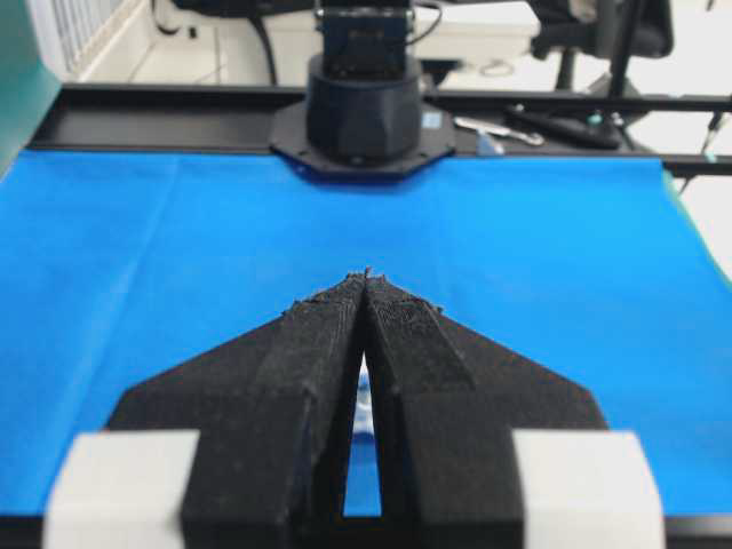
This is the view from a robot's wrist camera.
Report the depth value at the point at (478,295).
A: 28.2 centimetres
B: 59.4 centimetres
B

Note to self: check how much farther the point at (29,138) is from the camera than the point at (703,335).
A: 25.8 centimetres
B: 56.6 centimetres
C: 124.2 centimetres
A

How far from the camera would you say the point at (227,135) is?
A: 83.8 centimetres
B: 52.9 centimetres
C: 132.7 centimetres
A

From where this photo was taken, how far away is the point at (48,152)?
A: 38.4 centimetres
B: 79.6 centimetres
B

